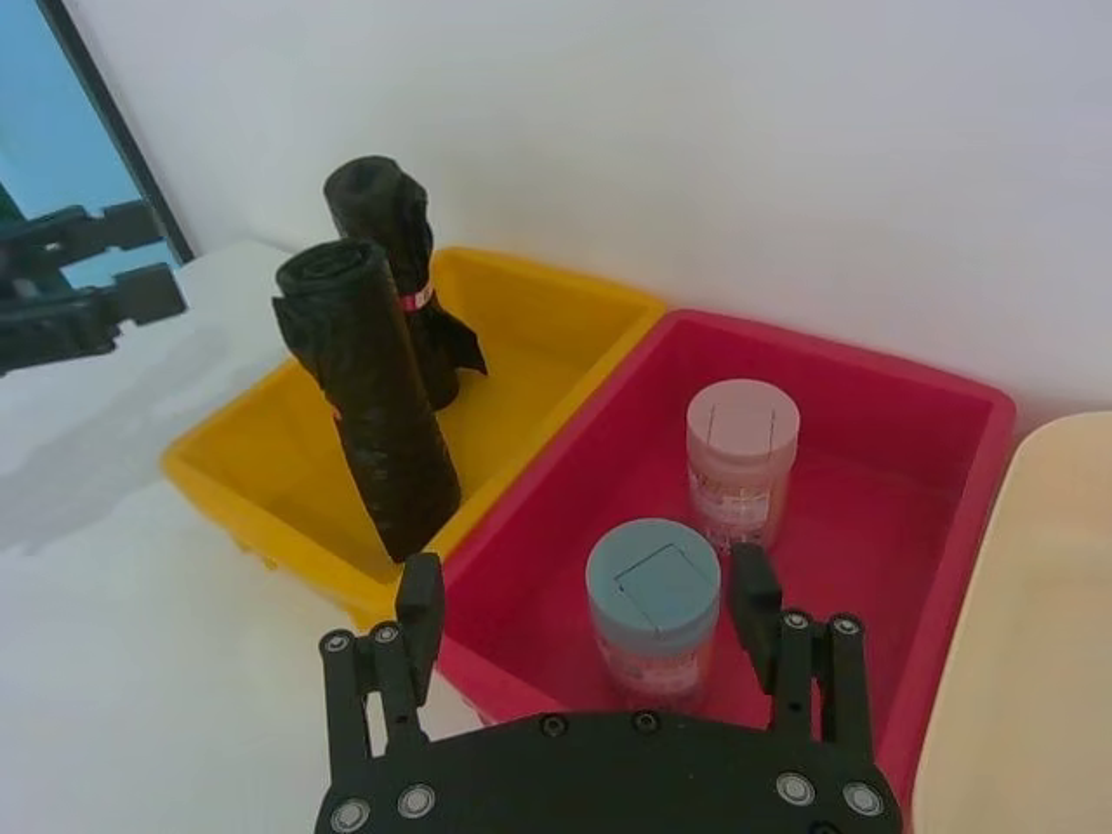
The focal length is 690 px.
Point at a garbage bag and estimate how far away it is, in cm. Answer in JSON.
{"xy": [376, 204], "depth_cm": 35.0}
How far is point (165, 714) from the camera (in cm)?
32.7
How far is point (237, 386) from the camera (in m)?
0.503
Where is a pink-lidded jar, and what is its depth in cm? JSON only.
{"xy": [742, 421], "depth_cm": 30.4}
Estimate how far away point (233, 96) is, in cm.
56.4
